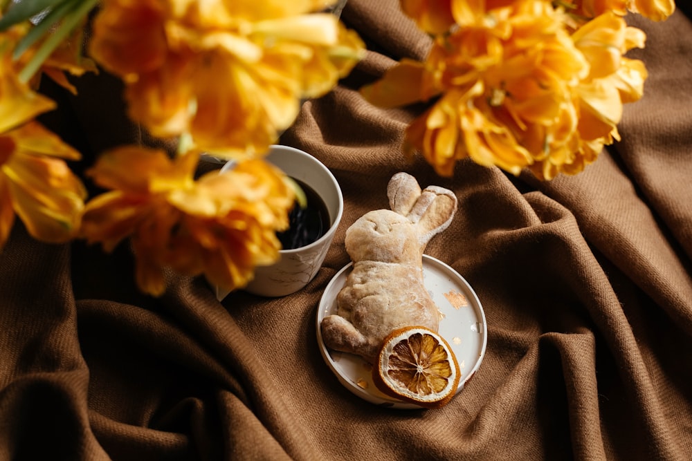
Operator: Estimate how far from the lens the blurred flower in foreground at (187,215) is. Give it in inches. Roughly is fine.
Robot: Its depth is about 18 inches.
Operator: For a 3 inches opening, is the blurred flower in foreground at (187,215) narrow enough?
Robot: No.
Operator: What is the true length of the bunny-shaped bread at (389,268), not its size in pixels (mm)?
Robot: around 141 millimeters
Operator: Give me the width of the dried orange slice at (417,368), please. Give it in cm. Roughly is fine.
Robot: It measures about 6 centimeters.
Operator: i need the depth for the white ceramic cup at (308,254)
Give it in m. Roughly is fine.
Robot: 0.72 meters.
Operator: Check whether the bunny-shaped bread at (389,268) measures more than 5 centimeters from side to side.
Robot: Yes.
